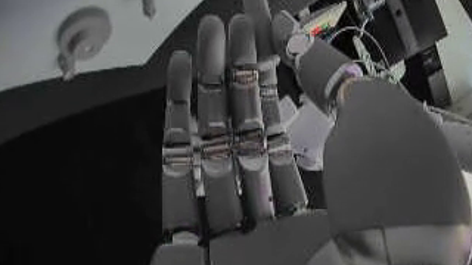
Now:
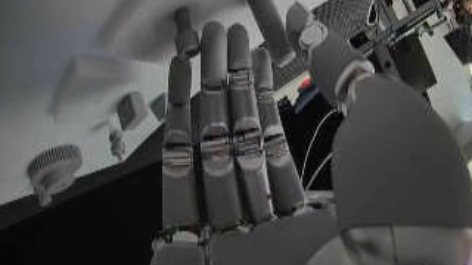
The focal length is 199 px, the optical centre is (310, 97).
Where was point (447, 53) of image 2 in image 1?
[460, 11]
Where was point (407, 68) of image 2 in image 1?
[418, 17]
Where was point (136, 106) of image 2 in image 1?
out of view
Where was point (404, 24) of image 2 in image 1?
out of view
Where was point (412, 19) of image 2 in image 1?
out of view
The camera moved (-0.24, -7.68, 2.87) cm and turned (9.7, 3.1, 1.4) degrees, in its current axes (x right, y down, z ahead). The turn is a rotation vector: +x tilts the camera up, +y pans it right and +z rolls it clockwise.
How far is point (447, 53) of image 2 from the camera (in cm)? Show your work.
Match in image 1: (460, 11)
Lens distortion: too large to triangulate
Depth by eye ≈ 305.9 cm
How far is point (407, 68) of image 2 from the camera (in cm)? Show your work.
Match in image 1: (418, 17)
Lens distortion: too large to triangulate
Depth by eye ≈ 117.0 cm
